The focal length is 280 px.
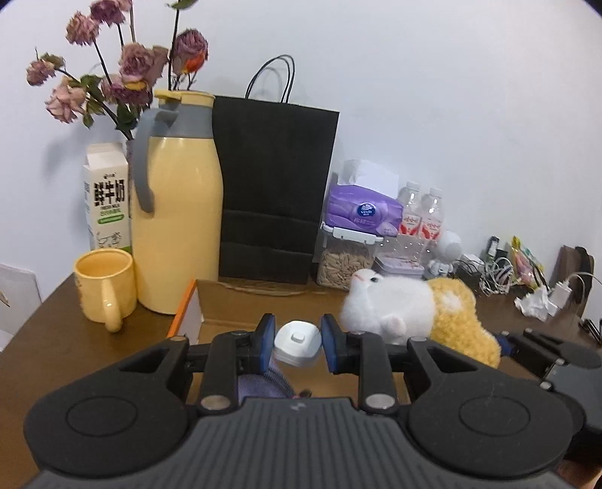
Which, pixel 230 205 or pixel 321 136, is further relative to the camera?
pixel 230 205

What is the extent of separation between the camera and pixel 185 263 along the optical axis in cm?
36.4

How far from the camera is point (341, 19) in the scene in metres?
0.453

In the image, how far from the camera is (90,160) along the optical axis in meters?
0.350

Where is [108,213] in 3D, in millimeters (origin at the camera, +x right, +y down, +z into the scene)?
(-323, -64, 394)

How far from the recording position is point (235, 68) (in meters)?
0.479

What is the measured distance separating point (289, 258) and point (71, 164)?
0.588m

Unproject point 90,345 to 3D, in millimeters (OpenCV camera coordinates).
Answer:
(-274, 123, 277)

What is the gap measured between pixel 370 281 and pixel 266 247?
352 millimetres

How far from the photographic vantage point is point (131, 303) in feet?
1.163

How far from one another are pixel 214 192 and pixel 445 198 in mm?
564

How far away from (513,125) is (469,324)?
76.6 cm

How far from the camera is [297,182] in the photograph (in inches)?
18.87

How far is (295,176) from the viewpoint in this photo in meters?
0.476

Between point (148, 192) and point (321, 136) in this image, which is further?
point (321, 136)

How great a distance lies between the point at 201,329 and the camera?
36.5 centimetres

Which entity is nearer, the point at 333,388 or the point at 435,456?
the point at 435,456

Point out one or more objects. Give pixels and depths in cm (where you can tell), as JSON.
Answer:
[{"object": "tissue pack", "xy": [361, 212], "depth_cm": 48.3}, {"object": "purple cloth", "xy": [263, 384]}, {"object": "seed jar", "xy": [344, 263], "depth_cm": 52.4}, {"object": "milk carton", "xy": [107, 199], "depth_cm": 38.5}, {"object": "black paper bag", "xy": [275, 188], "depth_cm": 48.2}, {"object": "yellow mug", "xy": [104, 288], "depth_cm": 29.0}]
